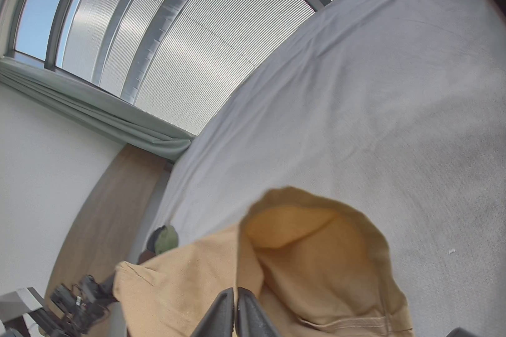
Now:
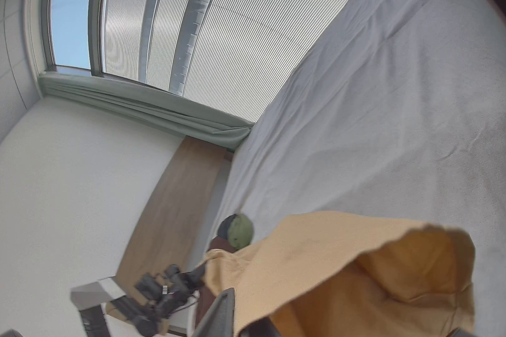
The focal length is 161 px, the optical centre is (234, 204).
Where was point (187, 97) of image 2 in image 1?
[136, 104]
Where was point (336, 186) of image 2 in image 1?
[244, 194]
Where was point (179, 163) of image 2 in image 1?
[115, 172]
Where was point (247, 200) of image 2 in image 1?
[176, 212]
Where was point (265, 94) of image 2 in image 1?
[209, 108]
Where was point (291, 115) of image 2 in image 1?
[224, 129]
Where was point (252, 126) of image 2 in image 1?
[193, 138]
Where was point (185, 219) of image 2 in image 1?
[119, 231]
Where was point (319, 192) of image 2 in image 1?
[230, 201]
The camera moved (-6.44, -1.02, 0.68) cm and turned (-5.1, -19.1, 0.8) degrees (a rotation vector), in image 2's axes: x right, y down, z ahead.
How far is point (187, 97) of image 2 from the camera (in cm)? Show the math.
Same point in image 1: (136, 104)
Lens distortion: too large to triangulate
Depth ≈ 112.1 cm
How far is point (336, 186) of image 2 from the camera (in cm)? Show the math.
Same point in image 1: (244, 194)
Lens distortion: too large to triangulate
Depth ≈ 23.7 cm
